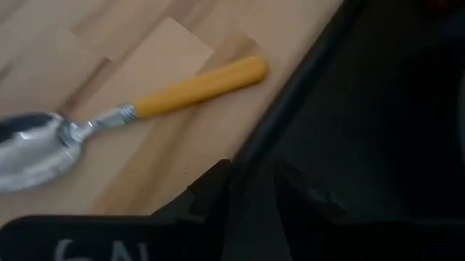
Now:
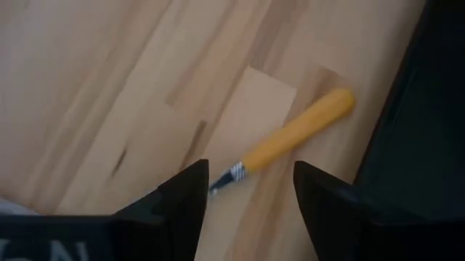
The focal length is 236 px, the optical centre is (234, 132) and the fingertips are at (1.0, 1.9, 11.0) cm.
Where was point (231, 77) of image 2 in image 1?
[148, 22]
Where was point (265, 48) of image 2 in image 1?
[190, 4]
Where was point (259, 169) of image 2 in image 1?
[154, 116]
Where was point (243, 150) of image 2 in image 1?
[144, 95]
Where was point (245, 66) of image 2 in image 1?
[165, 16]
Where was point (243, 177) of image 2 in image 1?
[132, 121]
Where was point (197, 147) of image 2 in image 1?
[94, 82]
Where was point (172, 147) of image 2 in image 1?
[65, 76]
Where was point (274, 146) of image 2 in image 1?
[175, 95]
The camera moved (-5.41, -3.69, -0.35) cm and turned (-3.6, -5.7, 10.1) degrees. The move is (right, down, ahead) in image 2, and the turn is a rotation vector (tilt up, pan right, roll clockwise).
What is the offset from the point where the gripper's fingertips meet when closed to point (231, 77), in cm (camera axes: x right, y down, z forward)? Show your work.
In image 1: (148, 22)
Lens distortion: small
With the camera's turn undone = (148, 22) rotated by (3.6, 5.7, -10.1) degrees = (153, 23)
Shift in x = 153 − 231 = -78 px
Pixels from centre = 153 − 234 = -81 px
Depth = (focal length × move right − pixels from centre × move ahead) / shift = (236 × (-5.41) − (-81) × (-0.35)) / (-78) = (-1276.76 − 28.35) / (-78) = -1305.11 / (-78) = 16.7 cm
Right of the camera = (x − centre x) × depth / focal length = (231 − 234) × 16.7 / 236 = -0.2 cm
Down from the camera = (y − centre y) × depth / focal length = (77 − 132) × 16.7 / 236 = -3.9 cm
Offset = (right, down, depth) − fingertips = (-0.2, -3.9, 16.7) − (1.0, 1.9, 11.0) = (-1.2, -5.8, 5.7) cm
Between the fingers? no
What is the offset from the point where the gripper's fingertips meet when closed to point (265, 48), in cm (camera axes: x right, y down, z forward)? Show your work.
In image 1: (190, 4)
Lens distortion: small
With the camera's turn undone = (190, 4) rotated by (3.6, 5.7, -10.1) degrees = (189, -5)
Shift in x = 189 − 265 = -76 px
Pixels from centre = 189 − 234 = -45 px
Depth = (focal length × move right − pixels from centre × move ahead) / shift = (236 × (-5.41) − (-45) × (-0.35)) / (-76) = (-1276.76 − 15.75) / (-76) = -1292.51 / (-76) = 17.0 cm
Right of the camera = (x − centre x) × depth / focal length = (265 − 234) × 17.0 / 236 = 2.2 cm
Down from the camera = (y − centre y) × depth / focal length = (48 − 132) × 17.0 / 236 = -6.1 cm
Offset = (right, down, depth) − fingertips = (2.2, -6.1, 17.0) − (1.0, 1.9, 11.0) = (1.2, -8.0, 6.0) cm
Between the fingers? no
